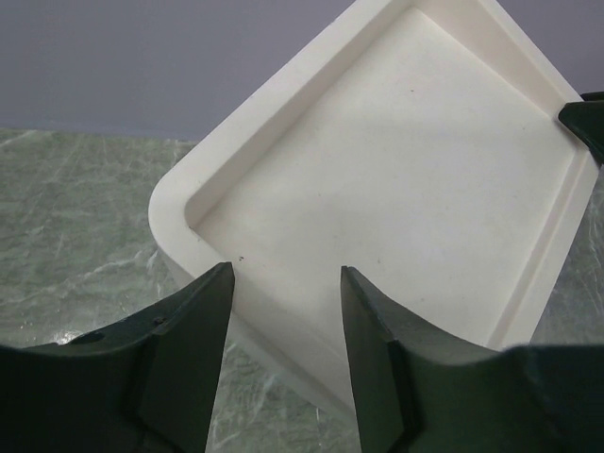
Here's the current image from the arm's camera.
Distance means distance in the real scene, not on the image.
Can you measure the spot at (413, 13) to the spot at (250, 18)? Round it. About 13 centimetres.
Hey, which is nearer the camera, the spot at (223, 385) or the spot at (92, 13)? The spot at (92, 13).
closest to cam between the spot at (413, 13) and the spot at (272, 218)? The spot at (272, 218).
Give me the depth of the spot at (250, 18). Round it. About 31 centimetres.
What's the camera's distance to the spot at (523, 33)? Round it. About 26 centimetres.
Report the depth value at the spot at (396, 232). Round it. About 21 centimetres.
